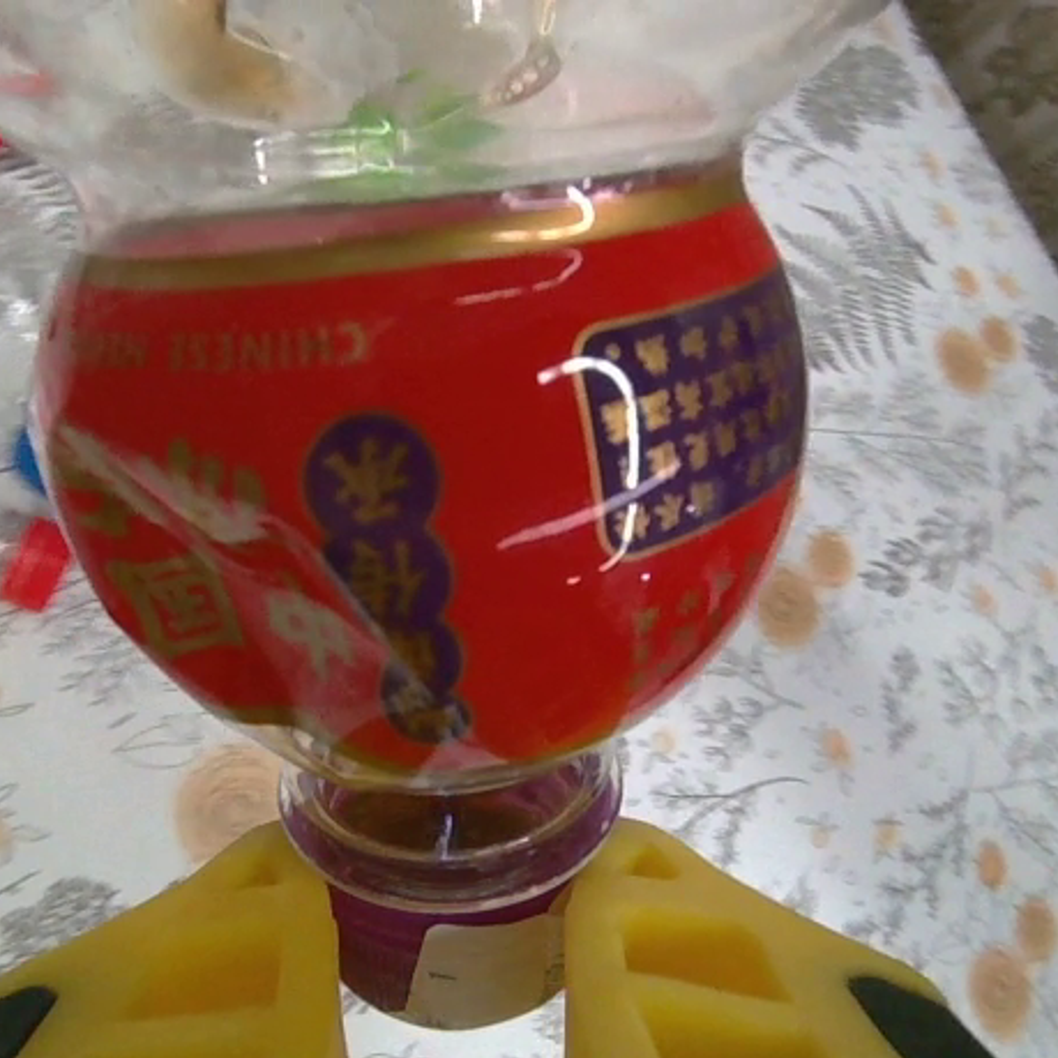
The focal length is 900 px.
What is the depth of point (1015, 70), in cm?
60.2
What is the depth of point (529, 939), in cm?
7.6
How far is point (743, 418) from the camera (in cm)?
6.8
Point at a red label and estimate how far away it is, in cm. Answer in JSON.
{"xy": [434, 517], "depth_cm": 6.1}
